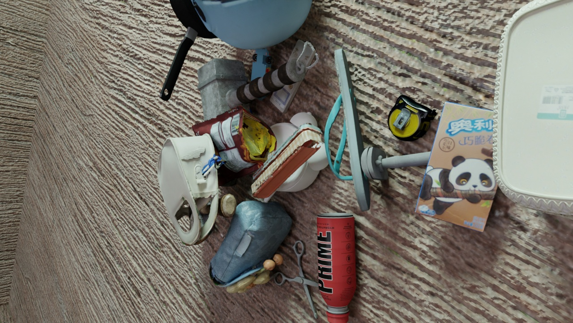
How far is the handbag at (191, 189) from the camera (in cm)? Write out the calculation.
Endpoints: (182, 137), (193, 244)
Actual size ≈ 20.8 cm
Size in the image = √((193 − 182)² + (244 − 137)²) = 108 px
Focal length ≈ 410 px
Distance from the camera = focal length × actual size ÷ size in the image = 410 × 20.8 ÷ 108 = 79.0 cm
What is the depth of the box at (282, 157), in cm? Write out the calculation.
Endpoints: (252, 194), (319, 128)
Actual size ≈ 15.3 cm
Size in the image = √((319 − 252)² + (194 − 128)²) = 94 px
Distance from the camera = focal length × actual size ÷ size in the image = 410 × 15.3 ÷ 94 = 66.7 cm
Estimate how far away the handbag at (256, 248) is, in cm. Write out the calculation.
Endpoints: (271, 202), (231, 286)
Actual size ≈ 18.0 cm
Size in the image = √((271 − 231)² + (286 − 202)²) = 93 px
Distance from the camera = focal length × actual size ÷ size in the image = 410 × 18.0 ÷ 93 = 79.4 cm
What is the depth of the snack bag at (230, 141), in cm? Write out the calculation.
Endpoints: (192, 127), (275, 149)
Actual size ≈ 16.2 cm
Size in the image = √((275 − 192)² + (149 − 127)²) = 86 px
Distance from the camera = focal length × actual size ÷ size in the image = 410 × 16.2 ÷ 86 = 77.2 cm
